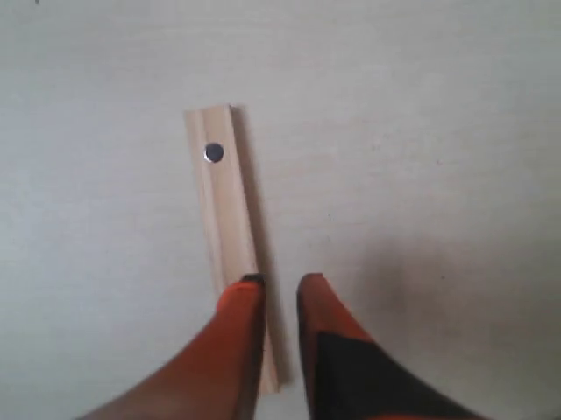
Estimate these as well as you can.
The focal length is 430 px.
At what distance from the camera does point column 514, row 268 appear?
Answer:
The range from the camera to point column 514, row 268 is 163 millimetres.
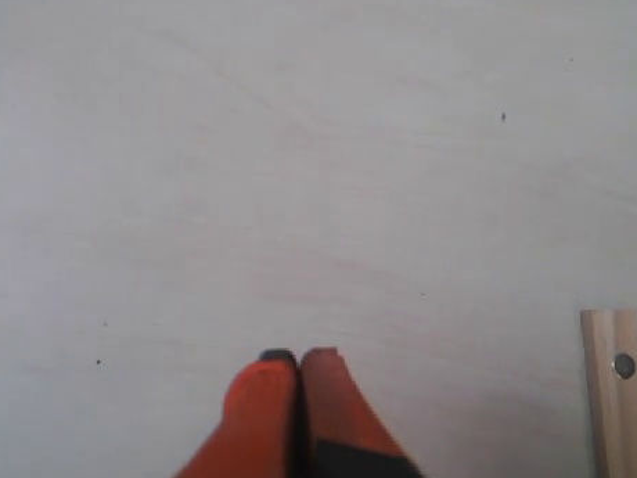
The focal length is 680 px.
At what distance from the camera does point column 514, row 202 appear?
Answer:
The range from the camera to point column 514, row 202 is 230 millimetres.
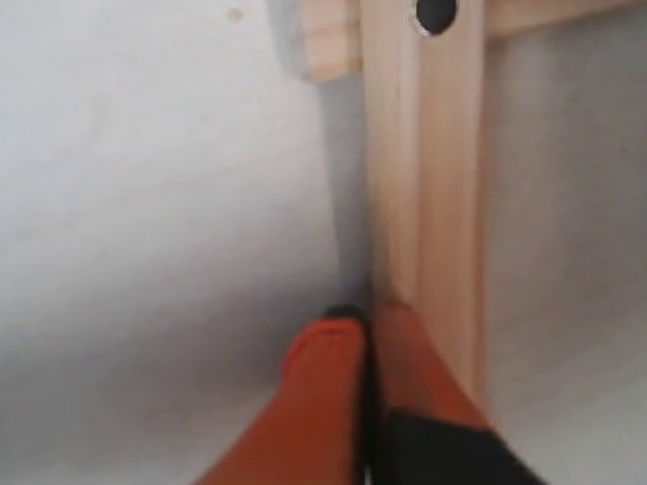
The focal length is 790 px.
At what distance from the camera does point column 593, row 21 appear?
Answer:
The range from the camera to point column 593, row 21 is 139 millimetres.
